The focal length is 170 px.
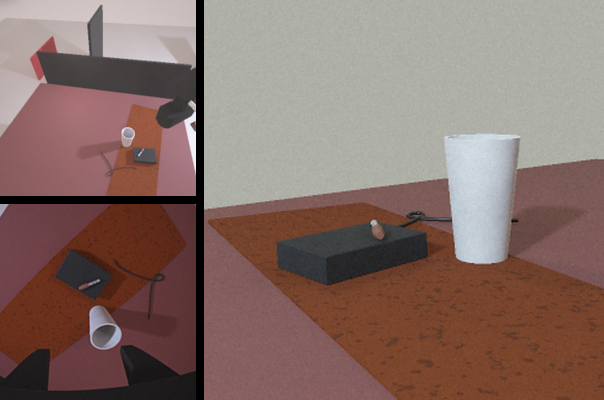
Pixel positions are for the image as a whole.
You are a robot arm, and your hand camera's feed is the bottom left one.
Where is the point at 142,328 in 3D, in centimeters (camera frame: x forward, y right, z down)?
(50.9, 13.6, 8.2)

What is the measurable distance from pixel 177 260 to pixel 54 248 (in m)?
0.334

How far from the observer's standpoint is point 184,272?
458 mm

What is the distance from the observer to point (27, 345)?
1.535 feet

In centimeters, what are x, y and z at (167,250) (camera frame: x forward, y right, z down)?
(42.3, 19.1, -13.3)

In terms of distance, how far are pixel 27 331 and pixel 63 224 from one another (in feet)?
0.994

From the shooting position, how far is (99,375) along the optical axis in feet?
1.848

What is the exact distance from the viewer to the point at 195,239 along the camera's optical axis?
0.425 meters

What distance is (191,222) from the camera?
15.87 inches

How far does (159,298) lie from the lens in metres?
0.477

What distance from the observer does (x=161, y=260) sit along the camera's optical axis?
1.414ft

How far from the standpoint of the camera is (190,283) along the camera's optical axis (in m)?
0.476
